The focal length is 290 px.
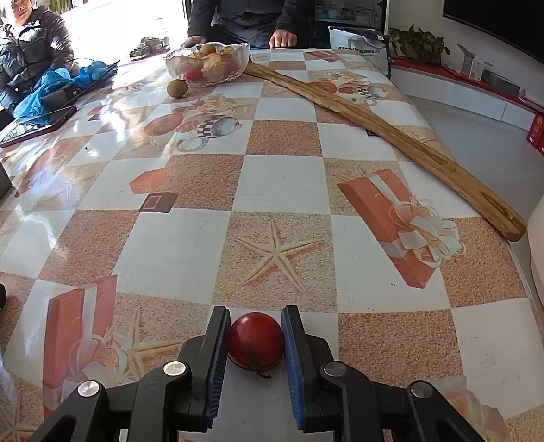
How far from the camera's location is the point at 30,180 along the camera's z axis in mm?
222

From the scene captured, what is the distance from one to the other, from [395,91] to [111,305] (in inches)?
15.29

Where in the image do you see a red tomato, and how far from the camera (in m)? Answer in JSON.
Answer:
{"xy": [255, 340], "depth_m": 0.101}

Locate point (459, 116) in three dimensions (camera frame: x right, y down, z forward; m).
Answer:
(1.349, -0.771, 1.634)

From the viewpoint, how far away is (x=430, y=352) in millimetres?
110

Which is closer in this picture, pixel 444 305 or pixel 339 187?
pixel 444 305

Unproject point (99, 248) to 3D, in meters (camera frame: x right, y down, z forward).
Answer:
(-0.110, 0.016, 0.158)

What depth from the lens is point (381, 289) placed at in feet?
0.447

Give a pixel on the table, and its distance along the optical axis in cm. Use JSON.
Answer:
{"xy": [281, 189], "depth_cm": 19.3}

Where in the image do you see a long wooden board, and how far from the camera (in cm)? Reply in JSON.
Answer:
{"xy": [387, 138], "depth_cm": 23.1}

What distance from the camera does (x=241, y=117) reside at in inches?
10.89

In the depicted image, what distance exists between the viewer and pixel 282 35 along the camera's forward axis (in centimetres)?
88.7

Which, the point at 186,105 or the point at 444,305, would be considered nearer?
the point at 444,305

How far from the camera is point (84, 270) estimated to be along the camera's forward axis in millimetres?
145

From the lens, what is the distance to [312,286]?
0.458 feet

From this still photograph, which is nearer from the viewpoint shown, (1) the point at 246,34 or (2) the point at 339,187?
(2) the point at 339,187

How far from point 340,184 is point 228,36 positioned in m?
1.169

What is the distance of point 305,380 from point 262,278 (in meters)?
0.076

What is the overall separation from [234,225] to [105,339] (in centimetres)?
9.8

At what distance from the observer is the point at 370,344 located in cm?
11.6
